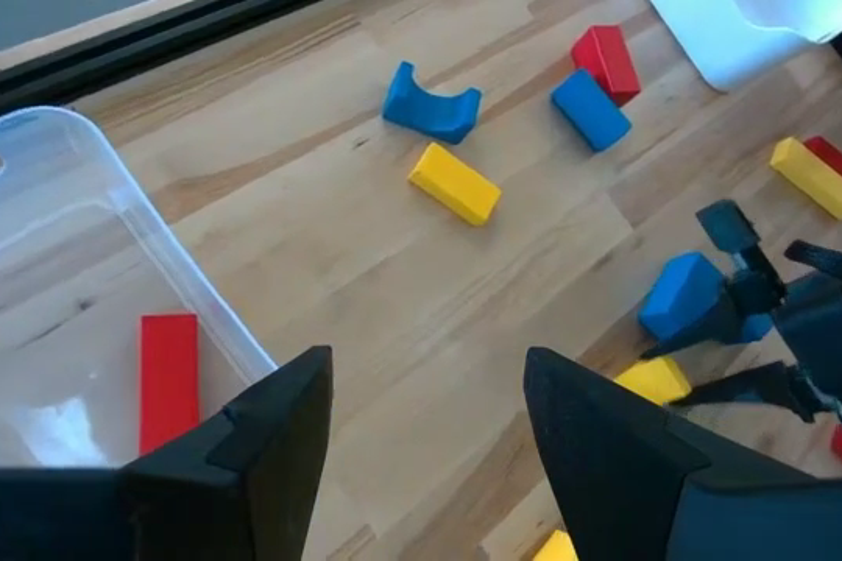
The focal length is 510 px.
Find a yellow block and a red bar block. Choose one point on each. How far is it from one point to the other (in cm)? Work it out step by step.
Yellow block: at (442, 176), depth ≈ 34.8 cm
Red bar block: at (822, 148), depth ≈ 48.2 cm
Offset across the image ≈ 38.5 cm
Depth offset = 48.2 − 34.8 = 13.4 cm
Straight-line distance = √(offset across the image² + depth offset²) = √(38.5² + 13.4²) = 40.8 cm
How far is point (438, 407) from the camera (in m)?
0.33
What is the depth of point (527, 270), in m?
0.37
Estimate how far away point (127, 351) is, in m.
0.28
